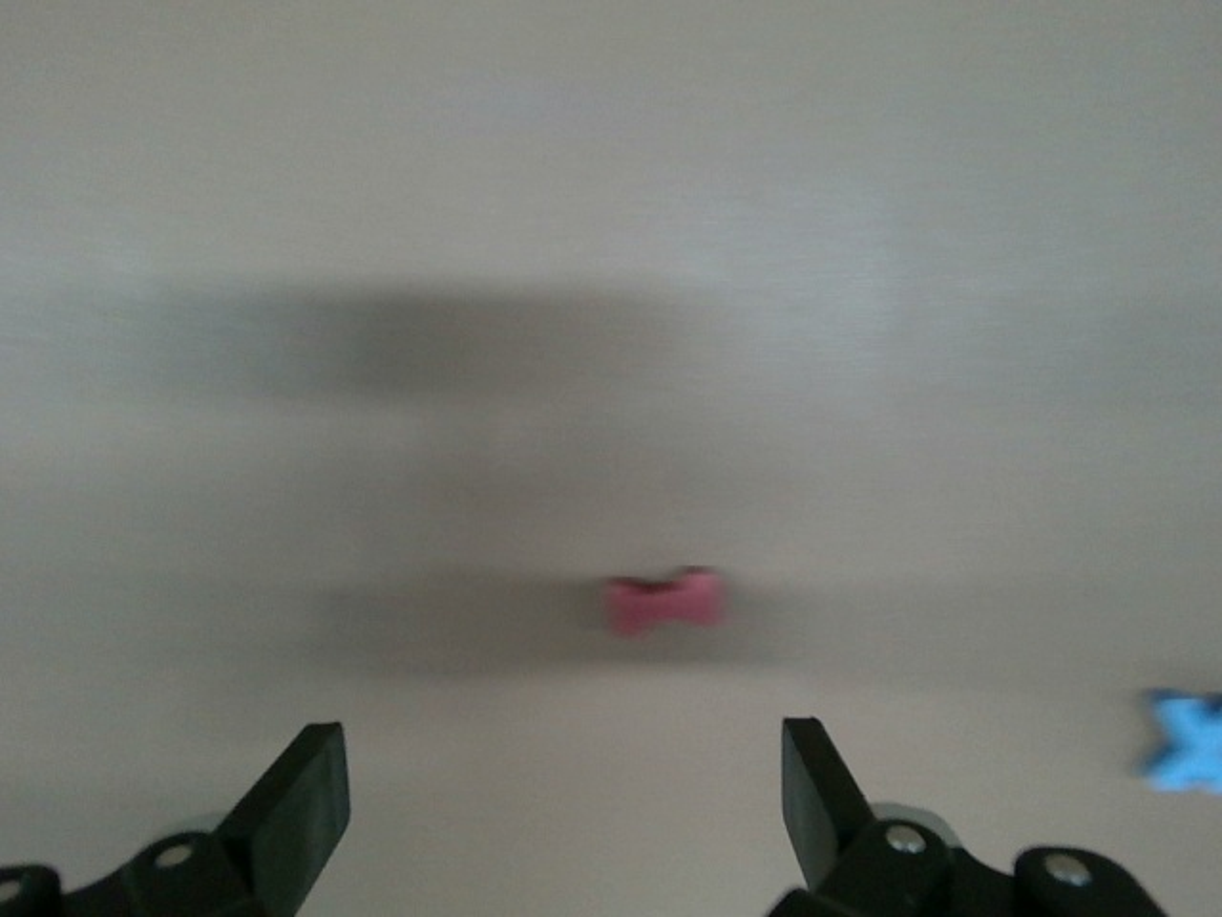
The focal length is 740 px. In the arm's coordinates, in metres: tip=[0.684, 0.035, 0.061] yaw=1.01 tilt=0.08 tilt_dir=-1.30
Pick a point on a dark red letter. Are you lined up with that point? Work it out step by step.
Dark red letter: at (665, 600)
Going straight down, the gripper lands at: (589, 617)
Gap right in the image: about 0.024 m
Gap up in the image: about 0.005 m
Image right, in the arm's axes = (cos(yaw), sin(yaw)) = (cos(1.01), sin(1.01)) = (0.532, 0.847)
Image up, in the arm's axes = (-sin(yaw), cos(yaw)) = (-0.847, 0.532)
Move = gap right * image right + gap up * image up = 0.024 * (0.532, 0.847) + 0.005 * (-0.847, 0.532) = (0.009, 0.023) m
Target = tip + move = (0.684, 0.035) + (0.009, 0.023) = (0.693, 0.058) m
Distance to move = sqrt(0.009^2 + 0.023^2) = 0.025 m
Lined up (within 0.02 m)? 0.025 >= 0.02, so no
